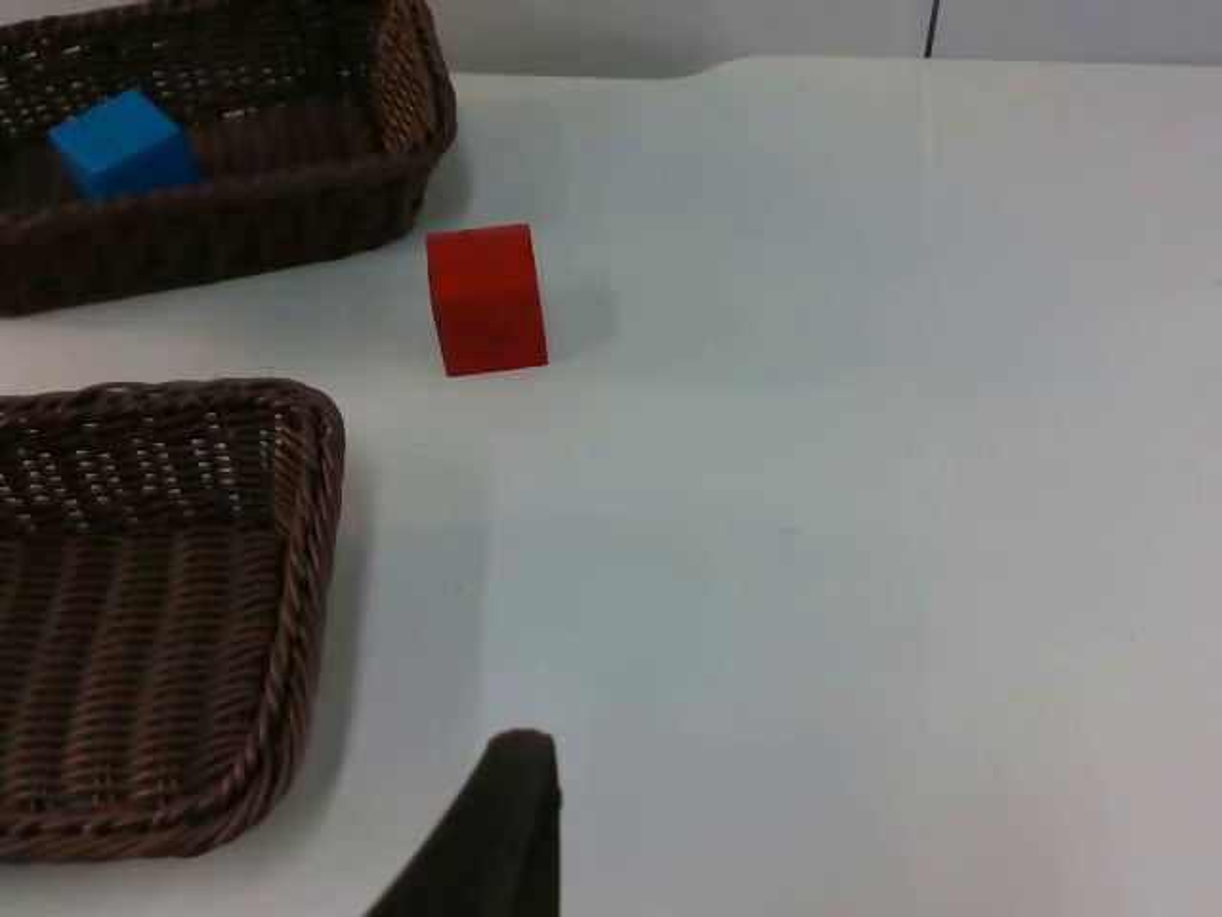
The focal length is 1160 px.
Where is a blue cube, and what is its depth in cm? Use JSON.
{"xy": [121, 148], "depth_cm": 57.2}
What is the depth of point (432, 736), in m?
0.43
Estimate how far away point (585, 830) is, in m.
0.41
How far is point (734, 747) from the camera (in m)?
0.42
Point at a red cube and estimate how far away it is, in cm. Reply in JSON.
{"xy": [482, 268], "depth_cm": 53.4}
